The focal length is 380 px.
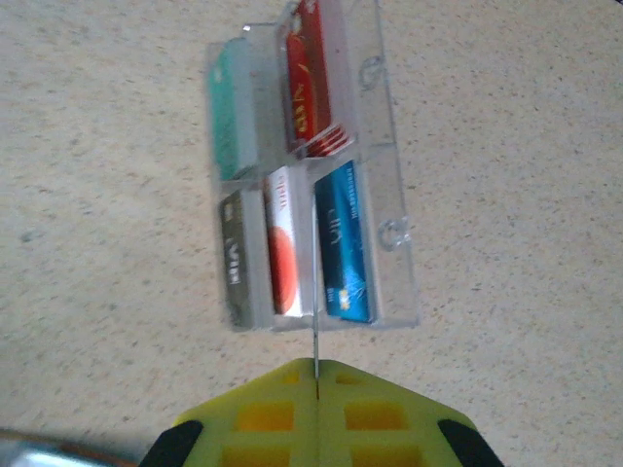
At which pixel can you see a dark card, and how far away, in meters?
[234, 258], 0.247 meters

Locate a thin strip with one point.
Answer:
[315, 336]

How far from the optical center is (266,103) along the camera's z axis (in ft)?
0.89

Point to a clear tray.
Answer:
(394, 195)

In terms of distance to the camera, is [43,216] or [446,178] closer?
[43,216]

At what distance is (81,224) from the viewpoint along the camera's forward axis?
25.9cm

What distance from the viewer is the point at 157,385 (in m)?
0.26

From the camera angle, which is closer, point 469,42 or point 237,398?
point 237,398

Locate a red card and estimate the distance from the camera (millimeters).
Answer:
[307,88], 226 millimeters

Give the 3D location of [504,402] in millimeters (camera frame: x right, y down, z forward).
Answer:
(161, 138, 316)

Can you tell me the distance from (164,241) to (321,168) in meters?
0.12

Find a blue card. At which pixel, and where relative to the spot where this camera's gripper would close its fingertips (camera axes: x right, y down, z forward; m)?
(343, 243), offset (0.016, -0.031, 0.125)

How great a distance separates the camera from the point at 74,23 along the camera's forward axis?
273 mm

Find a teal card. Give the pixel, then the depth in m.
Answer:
[232, 126], 0.243 m

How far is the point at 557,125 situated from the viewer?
0.36 meters

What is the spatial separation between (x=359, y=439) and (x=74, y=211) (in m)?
0.27

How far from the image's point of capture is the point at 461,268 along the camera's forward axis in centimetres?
32.1

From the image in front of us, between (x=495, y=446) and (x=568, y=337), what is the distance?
118mm

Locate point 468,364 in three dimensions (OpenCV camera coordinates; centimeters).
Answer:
(12.8, 10.5, 31.2)

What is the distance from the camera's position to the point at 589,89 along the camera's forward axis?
378 millimetres

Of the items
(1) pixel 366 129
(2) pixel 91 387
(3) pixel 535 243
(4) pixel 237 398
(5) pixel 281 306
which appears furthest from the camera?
(3) pixel 535 243

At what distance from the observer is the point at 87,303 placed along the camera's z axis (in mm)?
254

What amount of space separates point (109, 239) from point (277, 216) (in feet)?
0.41
